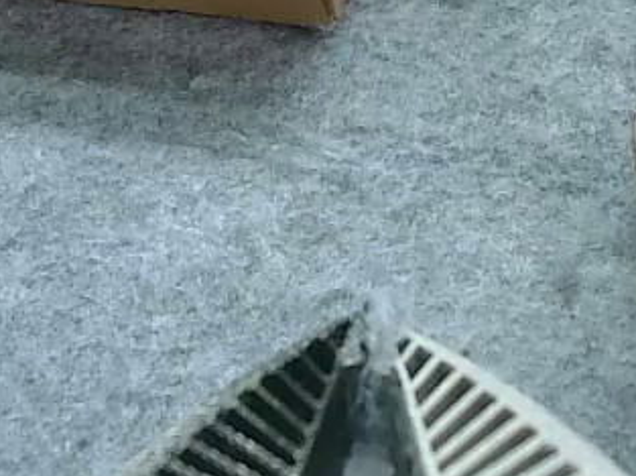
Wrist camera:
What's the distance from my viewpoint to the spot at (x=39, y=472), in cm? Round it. About 20 centimetres from the camera.
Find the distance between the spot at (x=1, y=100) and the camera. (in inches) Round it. Estimated at 10 inches.
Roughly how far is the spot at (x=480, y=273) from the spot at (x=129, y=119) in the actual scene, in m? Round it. roughly 0.10 metres
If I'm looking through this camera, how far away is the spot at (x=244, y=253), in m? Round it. About 0.21 metres.
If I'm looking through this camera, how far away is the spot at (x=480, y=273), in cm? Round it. Depth: 19 centimetres.
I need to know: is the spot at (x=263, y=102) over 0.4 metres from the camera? No
